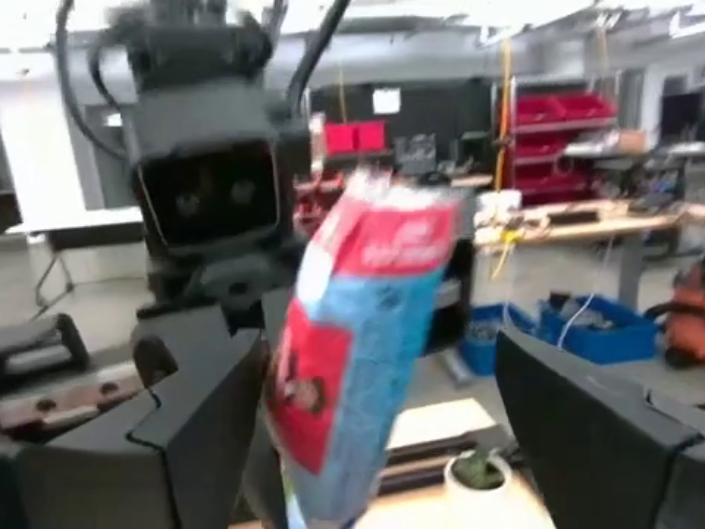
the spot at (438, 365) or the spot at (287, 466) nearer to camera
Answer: the spot at (287, 466)
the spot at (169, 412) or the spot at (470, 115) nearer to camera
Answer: the spot at (169, 412)
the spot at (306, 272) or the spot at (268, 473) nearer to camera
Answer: the spot at (306, 272)
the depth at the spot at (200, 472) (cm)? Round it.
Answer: approx. 7 cm
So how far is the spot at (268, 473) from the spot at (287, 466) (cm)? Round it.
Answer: approx. 3 cm
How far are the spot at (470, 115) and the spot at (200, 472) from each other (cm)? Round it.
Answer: approx. 490 cm
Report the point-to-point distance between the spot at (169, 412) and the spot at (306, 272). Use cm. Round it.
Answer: approx. 3 cm
